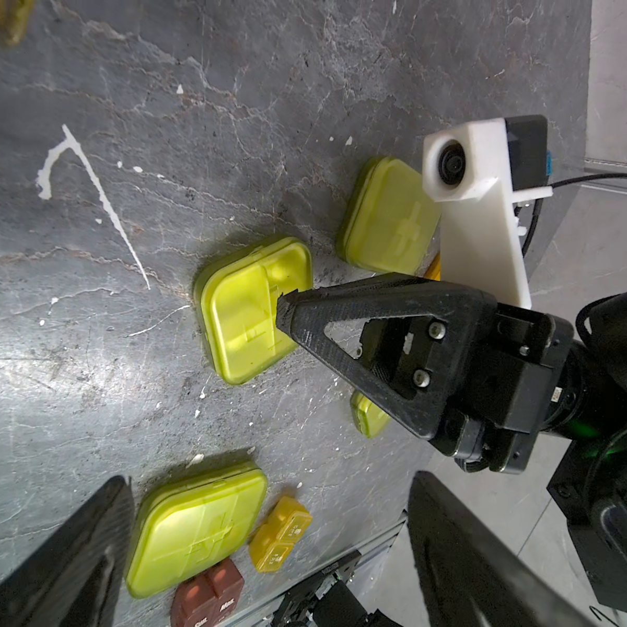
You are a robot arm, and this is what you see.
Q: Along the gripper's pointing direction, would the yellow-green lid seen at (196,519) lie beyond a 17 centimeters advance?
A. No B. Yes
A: A
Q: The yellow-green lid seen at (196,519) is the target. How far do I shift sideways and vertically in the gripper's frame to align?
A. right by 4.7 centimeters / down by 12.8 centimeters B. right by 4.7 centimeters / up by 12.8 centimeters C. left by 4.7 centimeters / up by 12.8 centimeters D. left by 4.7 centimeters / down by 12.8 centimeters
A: D
